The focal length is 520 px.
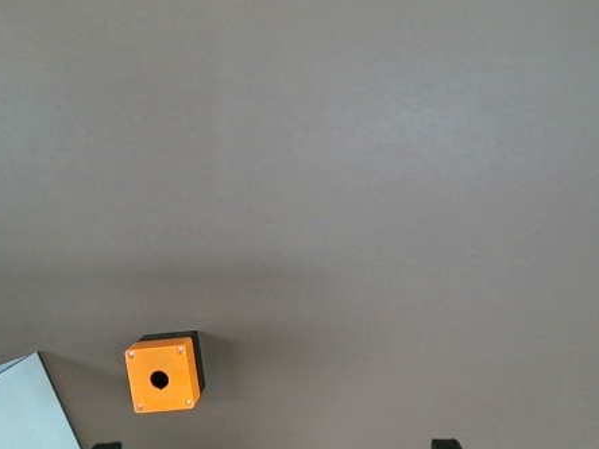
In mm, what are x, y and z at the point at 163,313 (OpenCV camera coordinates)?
(-170, 112, 653)

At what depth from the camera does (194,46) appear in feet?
2.041

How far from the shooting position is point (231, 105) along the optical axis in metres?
0.626

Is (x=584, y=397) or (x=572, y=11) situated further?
(x=584, y=397)

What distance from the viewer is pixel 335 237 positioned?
633 mm

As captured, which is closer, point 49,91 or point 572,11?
point 572,11

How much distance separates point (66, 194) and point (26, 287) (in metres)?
0.132

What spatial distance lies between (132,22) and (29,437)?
49.2cm

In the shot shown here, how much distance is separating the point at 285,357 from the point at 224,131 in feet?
0.944

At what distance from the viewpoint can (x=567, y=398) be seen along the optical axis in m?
0.636

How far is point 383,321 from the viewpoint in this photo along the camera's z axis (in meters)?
0.640

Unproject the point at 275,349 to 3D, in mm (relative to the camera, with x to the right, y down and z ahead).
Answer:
(-30, 158, 650)

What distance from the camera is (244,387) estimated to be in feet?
2.156

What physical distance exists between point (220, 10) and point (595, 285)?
0.553m

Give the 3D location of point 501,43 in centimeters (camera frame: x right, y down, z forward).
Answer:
(23.1, -20.6, 60.2)

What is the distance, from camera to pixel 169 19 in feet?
2.036

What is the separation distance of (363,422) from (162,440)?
0.866 ft

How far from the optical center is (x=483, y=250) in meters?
0.625

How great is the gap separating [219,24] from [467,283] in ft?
1.392

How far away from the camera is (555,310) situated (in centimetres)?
62.7
